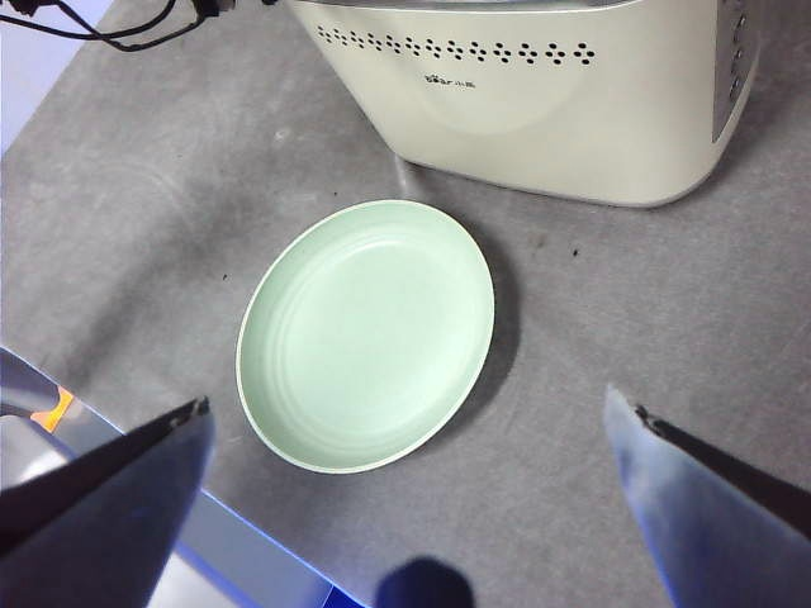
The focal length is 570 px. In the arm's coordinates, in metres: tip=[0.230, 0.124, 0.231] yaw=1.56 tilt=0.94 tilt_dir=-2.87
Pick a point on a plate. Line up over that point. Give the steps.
Plate: pixel (368, 332)
Spot straight below the gripper: (558, 536)
Error right in the image ≈ -0.117 m
Error up in the image ≈ 0.139 m
Image right, in the arm's axes = (cos(yaw), sin(yaw)) = (cos(1.56), sin(1.56)) = (0.011, 1.000)
Image up, in the arm's axes = (-sin(yaw), cos(yaw)) = (-1.000, 0.011)
Move = error right * image right + error up * image up = -0.117 * (0.011, 1.000) + 0.139 * (-1.000, 0.011) = (-0.140, -0.115) m
Goal = tip + move = (0.230, 0.124) + (-0.140, -0.115) = (0.090, 0.009) m
Length of the move = sqrt((-0.140)^2 + (-0.115)^2) = 0.181 m
Lined up before the move (within 0.02 m)? 0.181 >= 0.02, so no
